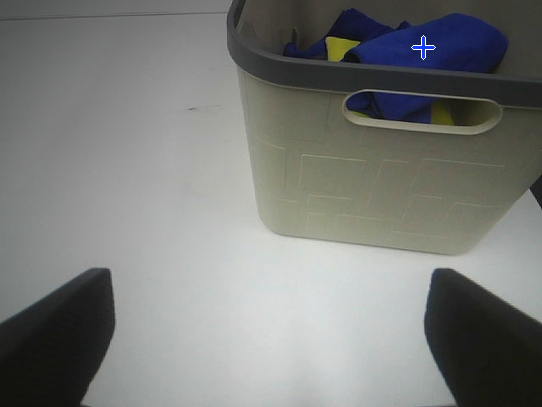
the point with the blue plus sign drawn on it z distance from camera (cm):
41
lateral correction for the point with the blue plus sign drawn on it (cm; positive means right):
15
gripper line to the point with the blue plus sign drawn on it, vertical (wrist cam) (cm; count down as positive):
-5
